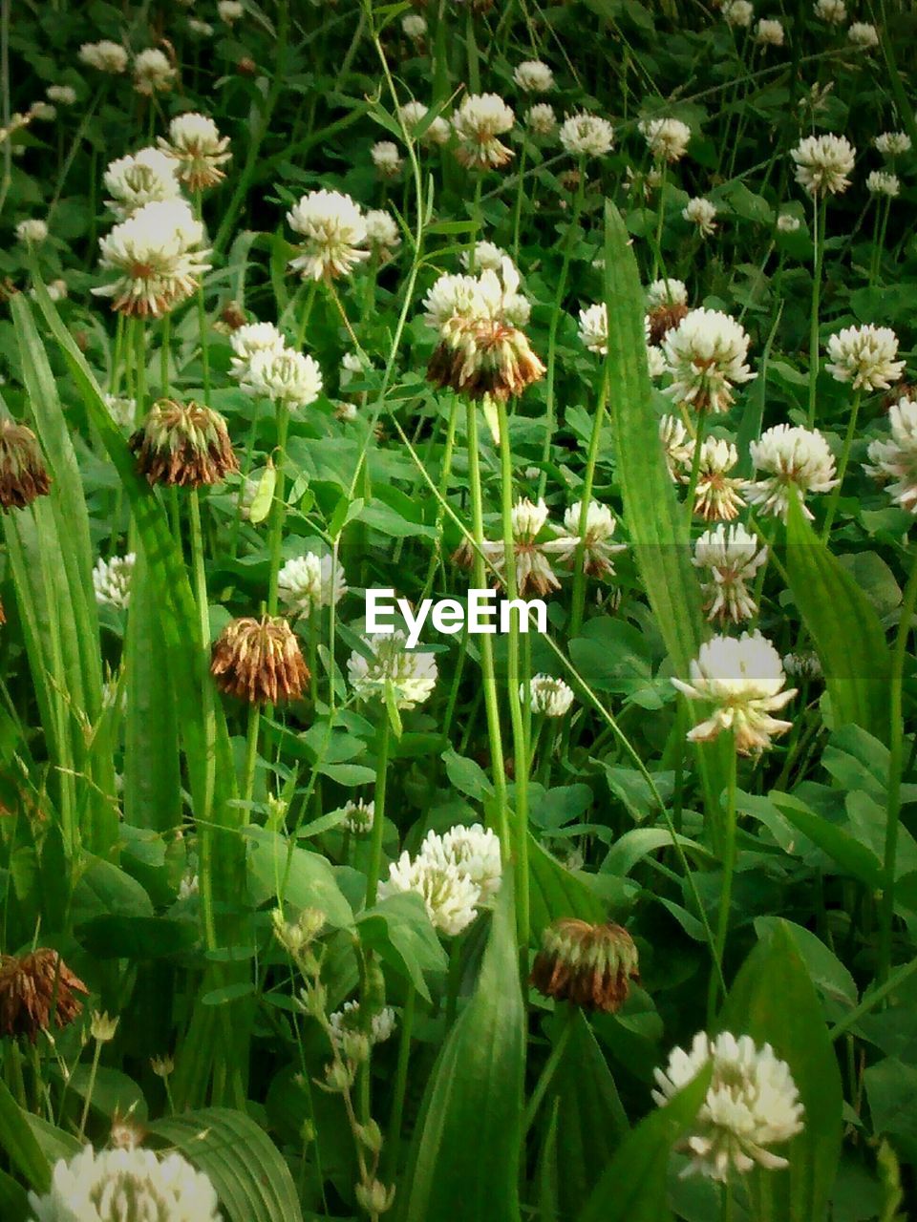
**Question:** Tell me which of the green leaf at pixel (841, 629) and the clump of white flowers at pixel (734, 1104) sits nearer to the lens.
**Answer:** The clump of white flowers.

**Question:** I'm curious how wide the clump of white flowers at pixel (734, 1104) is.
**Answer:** 2.1 cm.

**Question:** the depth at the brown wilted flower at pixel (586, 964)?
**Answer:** 32.8 cm.

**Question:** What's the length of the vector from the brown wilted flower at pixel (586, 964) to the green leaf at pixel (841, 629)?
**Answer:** 13.5 cm.

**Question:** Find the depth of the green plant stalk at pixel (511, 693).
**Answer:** 37.2 cm.

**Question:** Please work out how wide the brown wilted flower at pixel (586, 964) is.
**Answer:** 1.6 cm.

